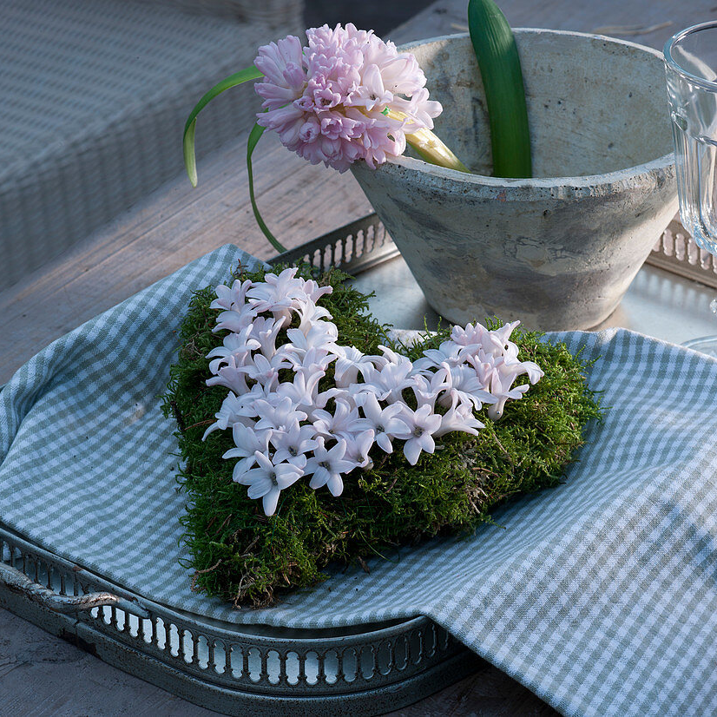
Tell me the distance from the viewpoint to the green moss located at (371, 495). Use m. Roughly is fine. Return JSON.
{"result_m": 0.70}
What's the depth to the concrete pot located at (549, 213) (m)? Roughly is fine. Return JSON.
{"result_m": 0.77}
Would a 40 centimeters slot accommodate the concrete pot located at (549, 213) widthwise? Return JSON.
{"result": true}
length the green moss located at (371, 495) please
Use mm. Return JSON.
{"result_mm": 167}
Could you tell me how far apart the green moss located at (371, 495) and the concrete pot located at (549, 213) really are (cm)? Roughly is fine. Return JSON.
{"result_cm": 16}
